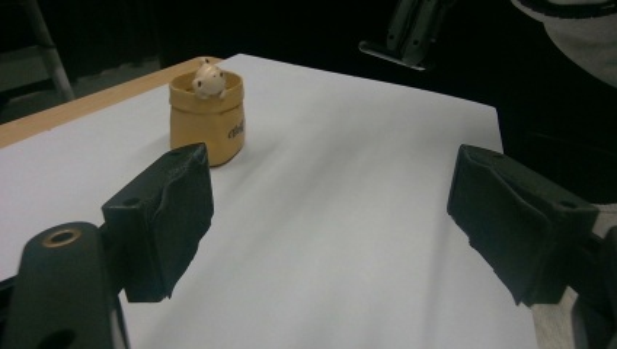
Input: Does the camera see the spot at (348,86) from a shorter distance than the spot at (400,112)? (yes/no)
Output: No.
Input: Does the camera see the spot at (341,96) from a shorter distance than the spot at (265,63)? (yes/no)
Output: Yes.
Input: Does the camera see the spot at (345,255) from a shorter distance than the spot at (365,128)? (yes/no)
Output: Yes.
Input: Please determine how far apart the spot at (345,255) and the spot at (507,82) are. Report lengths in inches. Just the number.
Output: 20.9
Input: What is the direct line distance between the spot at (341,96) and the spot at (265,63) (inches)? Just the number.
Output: 8.4
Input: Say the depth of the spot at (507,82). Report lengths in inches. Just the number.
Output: 22.9
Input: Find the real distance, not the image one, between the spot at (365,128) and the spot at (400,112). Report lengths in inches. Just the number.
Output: 3.7
